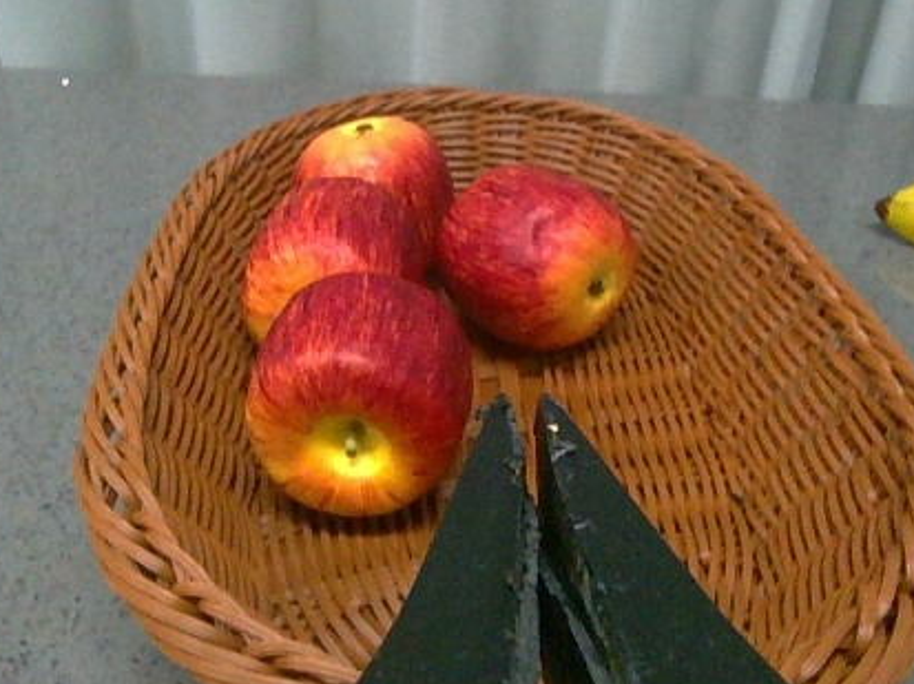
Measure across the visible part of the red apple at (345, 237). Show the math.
Physical size ≈ 6.4 cm
Endpoints: (246, 274), (412, 213)
Size in the image = √((412 − 246)² + (274 − 213)²) = 177 px
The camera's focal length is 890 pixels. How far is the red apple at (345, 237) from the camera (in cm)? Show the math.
Depth = focal length × physical size ÷ size in the image = 890 × 6.4 ÷ 177 = 32.2 cm
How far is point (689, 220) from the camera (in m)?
0.379
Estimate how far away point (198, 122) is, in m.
0.574
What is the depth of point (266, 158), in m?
0.394
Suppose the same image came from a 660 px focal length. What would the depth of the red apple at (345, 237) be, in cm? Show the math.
Depth = focal length × physical size ÷ size in the image = 660 × 6.4 ÷ 177 = 23.9 cm
